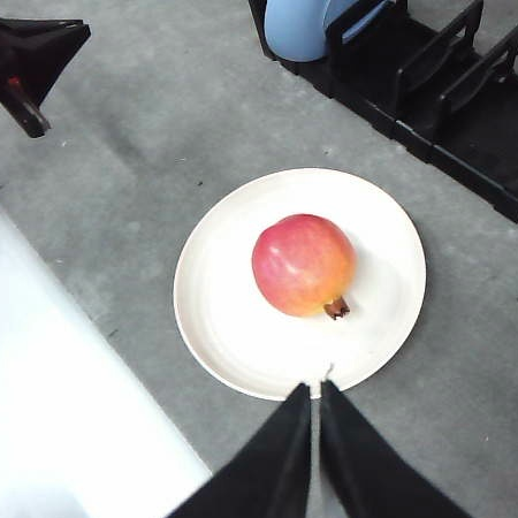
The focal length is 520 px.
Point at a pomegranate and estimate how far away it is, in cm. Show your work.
Position in the image: (302, 253)
Endpoints: (252, 262), (355, 268)
Size in the image = √((355 - 252)² + (268 - 262)²) = 103 px
True size ≈ 7.8 cm
Depth = focal length · true size / size in the image = 520 · 7.8 / 103 = 39.4 cm
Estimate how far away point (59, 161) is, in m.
0.533
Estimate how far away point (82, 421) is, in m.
0.411
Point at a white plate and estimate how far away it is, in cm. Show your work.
Position in the image: (259, 350)
Endpoints: (174, 283), (425, 283)
Size in the image = 425 - 174 = 251 px
True size ≈ 20.1 cm
Depth = focal length · true size / size in the image = 520 · 20.1 / 251 = 41.6 cm
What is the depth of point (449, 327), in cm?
40.2
